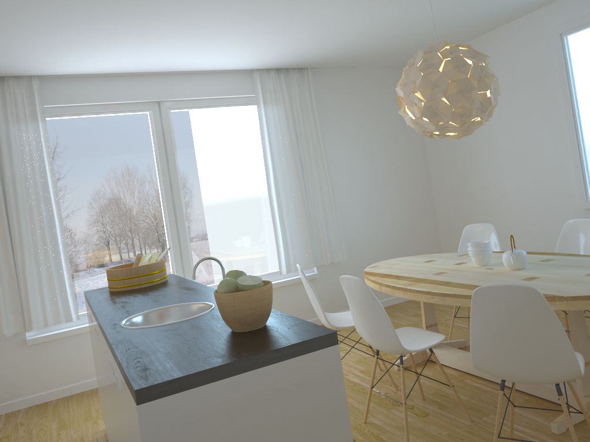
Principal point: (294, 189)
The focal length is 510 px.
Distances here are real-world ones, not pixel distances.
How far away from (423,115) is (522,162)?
89.5 inches

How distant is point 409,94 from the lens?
3177 millimetres

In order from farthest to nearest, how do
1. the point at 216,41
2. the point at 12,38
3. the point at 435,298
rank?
1. the point at 216,41
2. the point at 12,38
3. the point at 435,298

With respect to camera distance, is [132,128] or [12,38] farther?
[132,128]

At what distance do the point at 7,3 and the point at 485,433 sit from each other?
139 inches

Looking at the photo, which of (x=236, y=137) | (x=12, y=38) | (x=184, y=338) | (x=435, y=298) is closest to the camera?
(x=184, y=338)

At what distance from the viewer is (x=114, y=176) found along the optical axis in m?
4.67

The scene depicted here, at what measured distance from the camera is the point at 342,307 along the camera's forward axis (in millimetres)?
5469

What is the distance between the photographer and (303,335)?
1562mm

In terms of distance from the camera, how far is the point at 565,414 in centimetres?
210

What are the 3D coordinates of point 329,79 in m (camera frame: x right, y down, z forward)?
(0.38, -1.21, 5.62)

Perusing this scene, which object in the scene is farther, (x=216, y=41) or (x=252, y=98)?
(x=252, y=98)

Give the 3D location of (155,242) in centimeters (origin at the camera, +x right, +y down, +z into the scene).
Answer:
(-130, 50, 478)

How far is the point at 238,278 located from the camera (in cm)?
173

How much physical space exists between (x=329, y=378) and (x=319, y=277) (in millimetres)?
3810

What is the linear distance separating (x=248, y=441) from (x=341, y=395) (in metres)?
0.31

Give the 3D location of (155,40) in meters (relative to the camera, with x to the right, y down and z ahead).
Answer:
(-1.06, -1.13, 3.87)

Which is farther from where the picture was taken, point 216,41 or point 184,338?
point 216,41

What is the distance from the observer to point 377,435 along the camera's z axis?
9.22ft

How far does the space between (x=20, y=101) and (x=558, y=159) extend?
15.3 feet

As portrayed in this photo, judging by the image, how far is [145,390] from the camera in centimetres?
131

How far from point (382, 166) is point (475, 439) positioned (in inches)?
140

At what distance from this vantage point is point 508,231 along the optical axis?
5.18m
